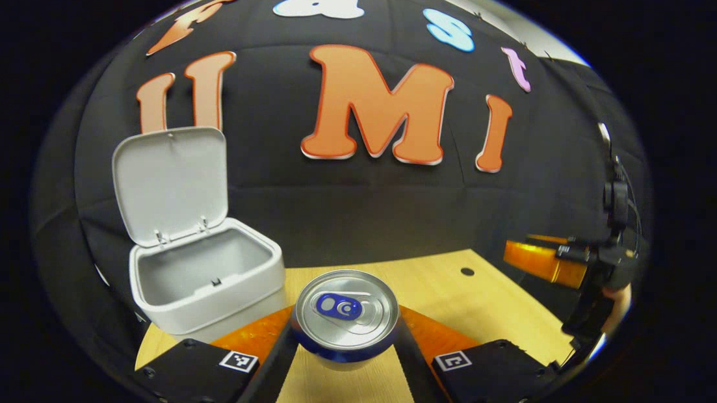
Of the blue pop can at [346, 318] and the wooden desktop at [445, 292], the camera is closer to the blue pop can.
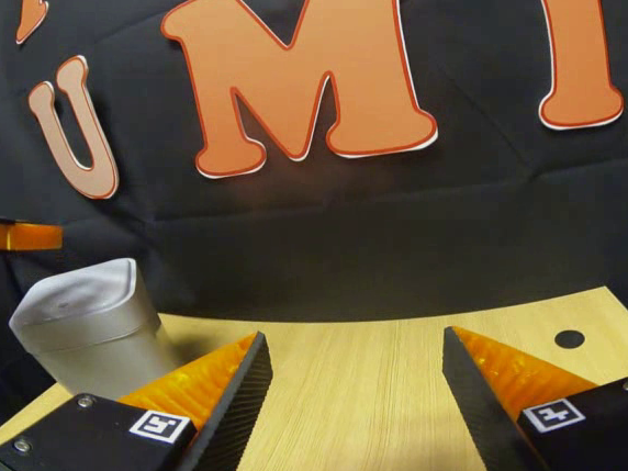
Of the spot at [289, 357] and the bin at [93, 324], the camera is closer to the bin at [93, 324].
